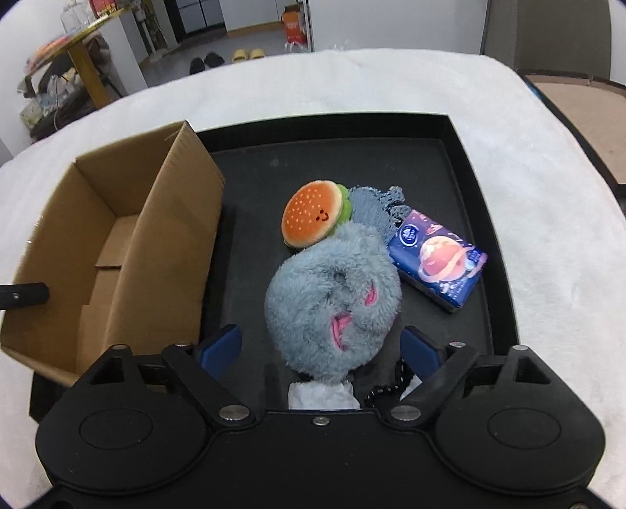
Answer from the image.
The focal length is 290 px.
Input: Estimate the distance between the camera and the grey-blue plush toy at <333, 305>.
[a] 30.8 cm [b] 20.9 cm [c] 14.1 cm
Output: c
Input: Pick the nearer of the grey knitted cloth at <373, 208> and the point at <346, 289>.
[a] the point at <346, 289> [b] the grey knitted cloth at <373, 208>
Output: a
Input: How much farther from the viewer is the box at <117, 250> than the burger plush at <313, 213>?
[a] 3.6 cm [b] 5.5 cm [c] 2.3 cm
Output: a
